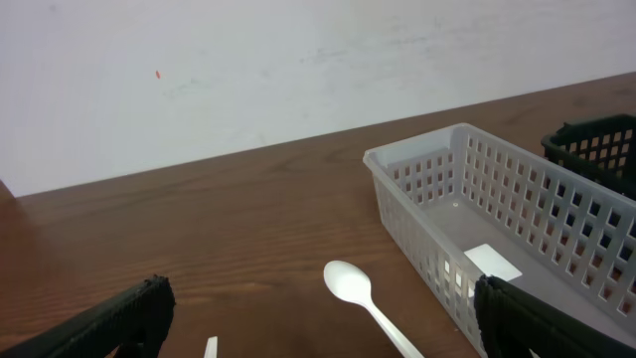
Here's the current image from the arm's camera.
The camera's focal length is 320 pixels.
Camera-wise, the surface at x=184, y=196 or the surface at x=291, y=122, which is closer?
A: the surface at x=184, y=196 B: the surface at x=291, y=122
A
